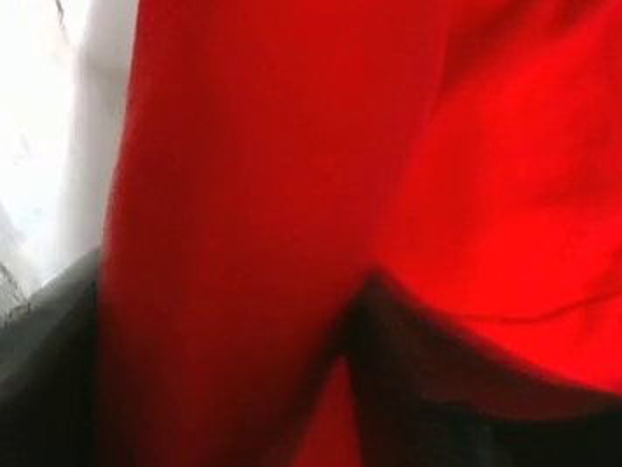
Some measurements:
The distance between the lens and point [603, 146] is 192 mm.
Point [551, 310] appears at a camera distance of 198 mm.
distance from point [549, 216] to point [603, 146] is roughly 25 mm
For point [549, 216] versus point [145, 158], closer to the camera is point [145, 158].
A string stretched from point [214, 410] to point [497, 308] would measure 108 mm.
